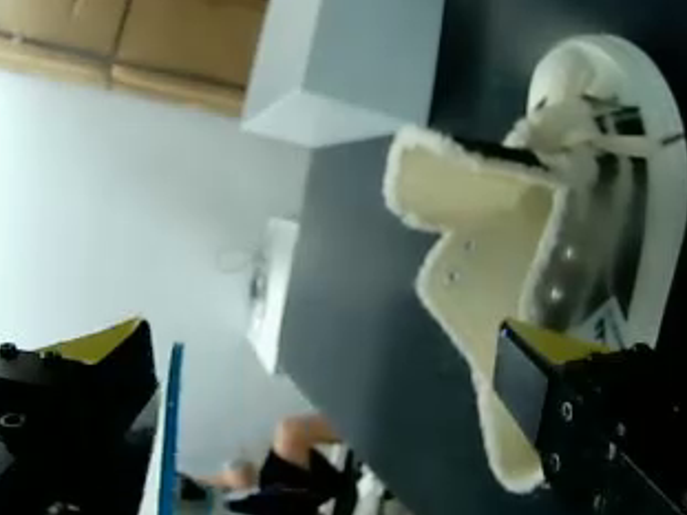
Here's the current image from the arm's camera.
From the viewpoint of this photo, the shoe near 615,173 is 18.7cm away.
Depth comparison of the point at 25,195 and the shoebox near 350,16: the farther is the point at 25,195.
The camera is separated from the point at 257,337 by 155.0cm.
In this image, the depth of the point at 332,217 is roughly 68.5cm.
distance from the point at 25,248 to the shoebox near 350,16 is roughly 148.0cm
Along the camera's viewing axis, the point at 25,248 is 136.7cm out.
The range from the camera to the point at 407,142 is 20.4cm.
